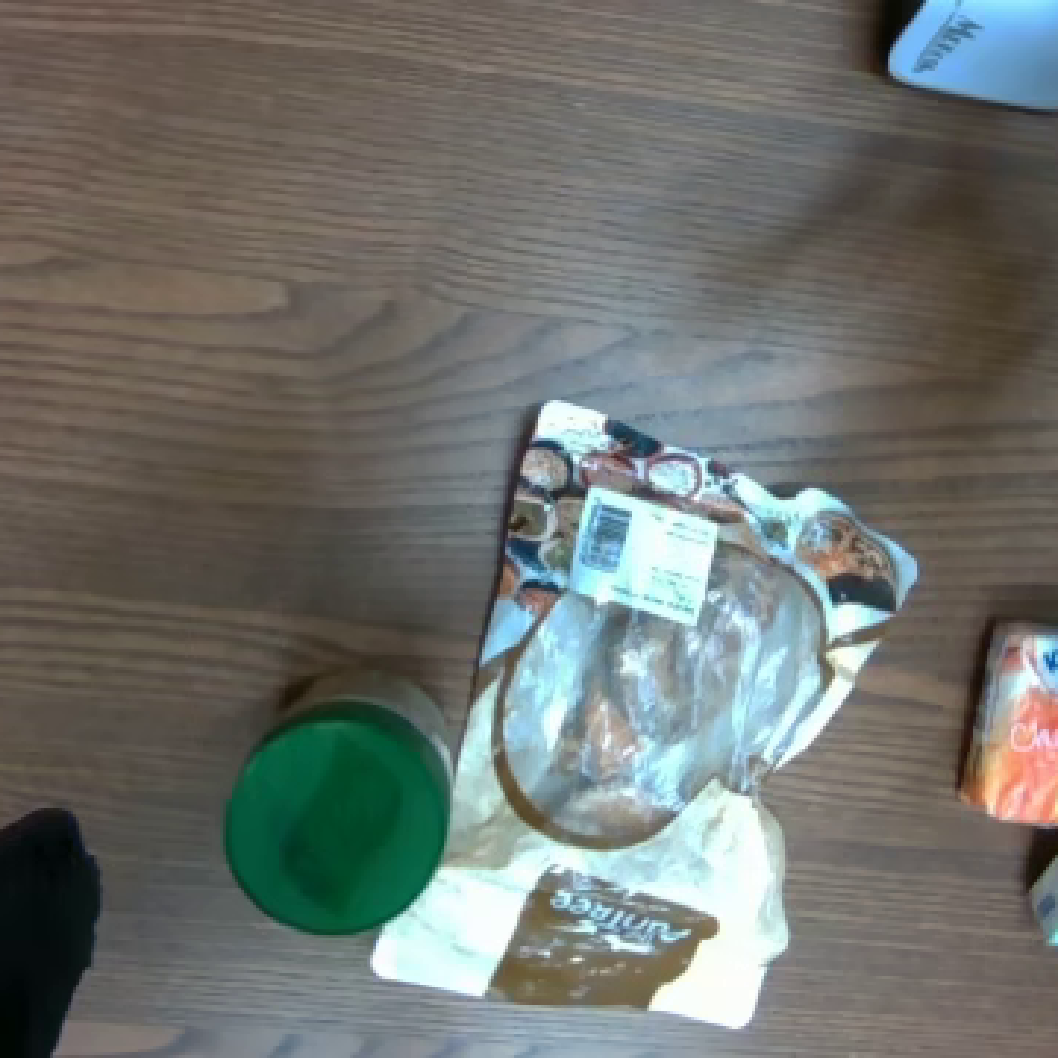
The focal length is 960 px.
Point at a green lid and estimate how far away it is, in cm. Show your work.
Pixel: (342, 789)
Edge pixels: (243, 770), (434, 866)
Span in the image = sqrt((434 - 243)^2 + (866 - 770)^2) = 214 px
Actual span: about 6.3 cm
Depth = focal length * actual span / span in the image = 960 * 6.3 / 214 = 28.3 cm
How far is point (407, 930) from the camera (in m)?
0.343
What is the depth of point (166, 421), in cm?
35.4
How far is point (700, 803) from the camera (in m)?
0.350
